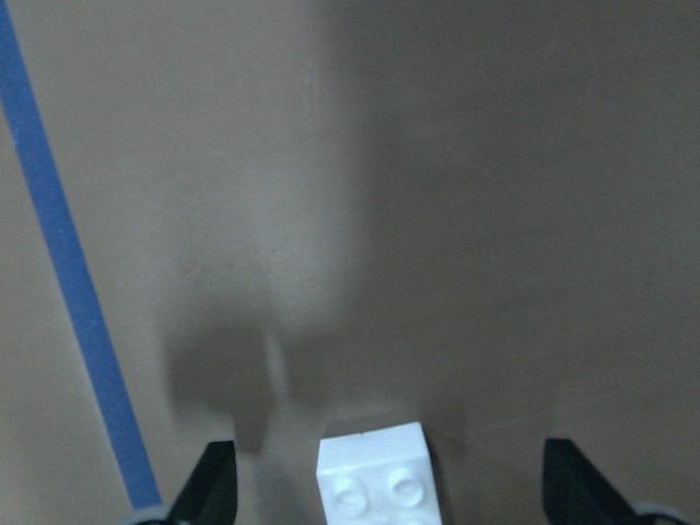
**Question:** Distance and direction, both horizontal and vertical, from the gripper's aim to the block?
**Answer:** left: 0.6cm; down: 0.5cm

